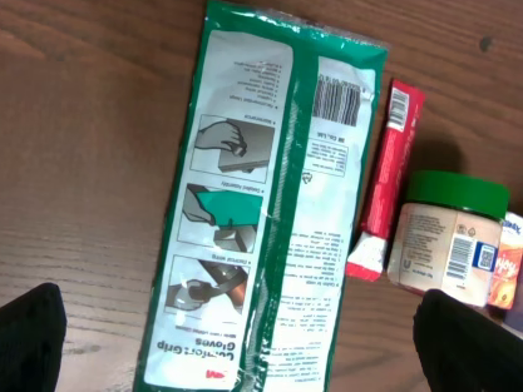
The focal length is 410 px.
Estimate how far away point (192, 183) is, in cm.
26.4
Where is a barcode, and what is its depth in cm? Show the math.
Position in the image: (338, 93)
Opposite edges: (331, 121), (342, 81)
Size in the image = sqrt((342 - 331)^2 + (121 - 81)^2) = 41 px
Physical size: about 3.0 cm
Depth = focal length * physical size / size in the image = 410 * 3.0 / 41 = 30.0 cm
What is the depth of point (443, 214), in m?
0.26
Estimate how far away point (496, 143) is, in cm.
34.6
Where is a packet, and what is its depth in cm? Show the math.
Position in the image: (240, 330)
Opposite edges: (173, 194), (351, 229)
Size in the image = sqrt((351 - 173)^2 + (229 - 194)^2) = 181 px
Physical size: about 13.0 cm
Depth = focal length * physical size / size in the image = 410 * 13.0 / 181 = 29.4 cm
